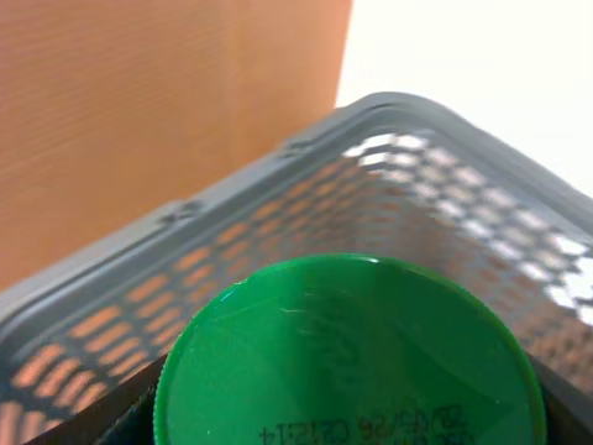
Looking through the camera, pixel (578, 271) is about 32.0 cm away.
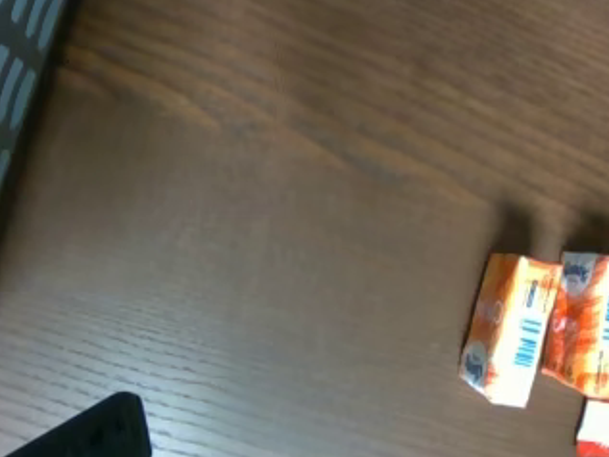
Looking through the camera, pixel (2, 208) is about 33.8 cm away.
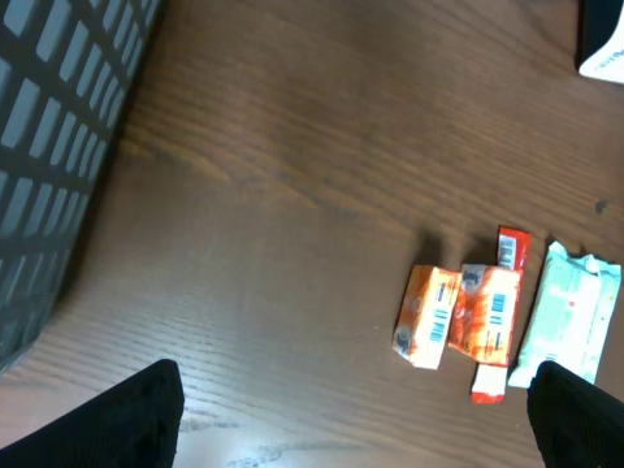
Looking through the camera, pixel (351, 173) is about 35.5 cm away.
